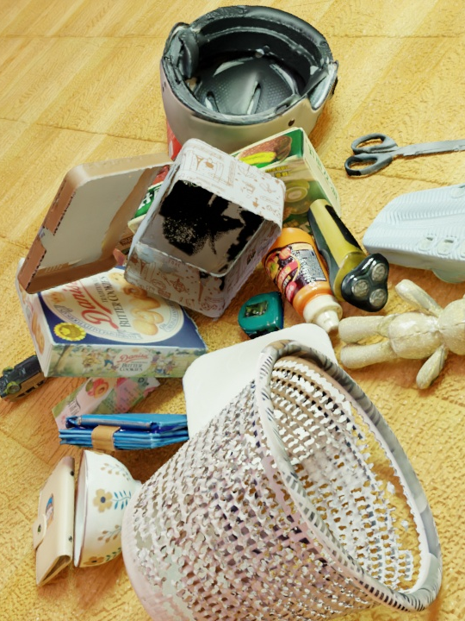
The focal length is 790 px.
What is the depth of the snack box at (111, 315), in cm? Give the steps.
Edge pixels: (26, 321), (194, 323)
True size ≈ 19.4 cm
Size in the image = sqrt((194 - 26)^2 + (323 - 321)^2) = 168 px
Distance from the camera = focal length * true size / size in the image = 790 * 19.4 / 168 = 91.2 cm
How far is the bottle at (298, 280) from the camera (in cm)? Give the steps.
Edge pixels: (284, 227), (329, 332)
True size ≈ 12.6 cm
Size in the image = sqrt((329 - 284)^2 + (332 - 227)^2) = 114 px
Distance from the camera = focal length * true size / size in the image = 790 * 12.6 / 114 = 87.3 cm
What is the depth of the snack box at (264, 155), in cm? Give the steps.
Edge pixels: (132, 232), (318, 156)
True size ≈ 24.6 cm
Size in the image = sqrt((318 - 132)^2 + (232 - 156)^2) = 201 px
Distance from the camera = focal length * true size / size in the image = 790 * 24.6 / 201 = 96.7 cm
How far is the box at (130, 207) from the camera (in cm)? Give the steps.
Edge pixels: (143, 156), (119, 251)
True size ≈ 13.5 cm
Size in the image = sqrt((143 - 119)^2 + (251 - 156)^2) = 98 px
Distance from the camera = focal length * true size / size in the image = 790 * 13.5 / 98 = 108.8 cm
